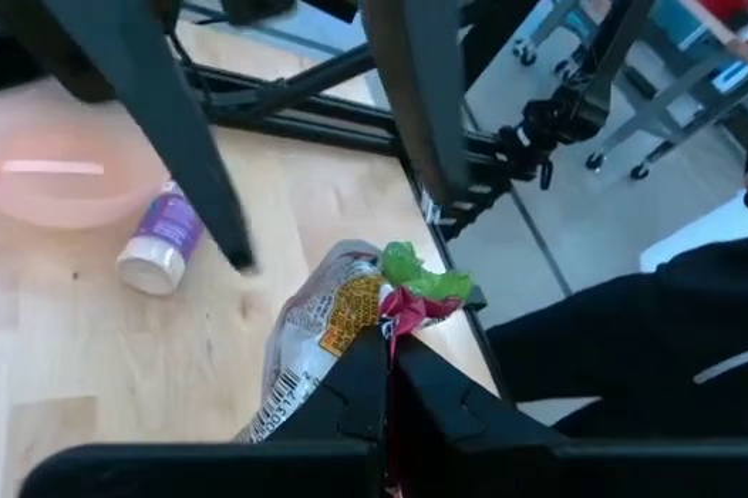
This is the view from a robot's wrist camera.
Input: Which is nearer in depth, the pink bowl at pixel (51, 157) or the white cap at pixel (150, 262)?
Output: the white cap
